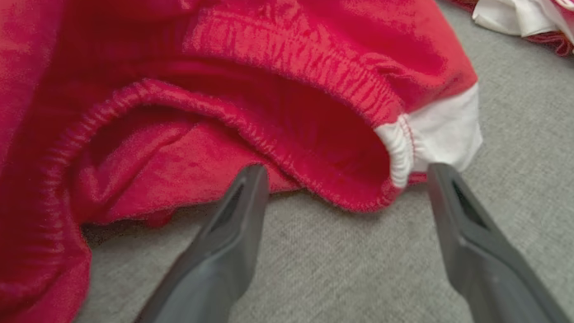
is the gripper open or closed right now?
open
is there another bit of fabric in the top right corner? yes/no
yes
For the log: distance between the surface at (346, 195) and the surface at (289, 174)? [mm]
22mm
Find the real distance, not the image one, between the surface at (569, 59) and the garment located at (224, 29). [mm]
246mm
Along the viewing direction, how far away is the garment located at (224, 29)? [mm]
140mm
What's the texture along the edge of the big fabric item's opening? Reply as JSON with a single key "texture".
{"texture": "gathered, ribbed elastic"}
